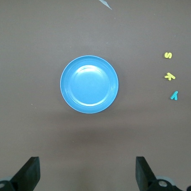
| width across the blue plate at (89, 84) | 20 cm |
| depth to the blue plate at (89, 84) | 57 cm |
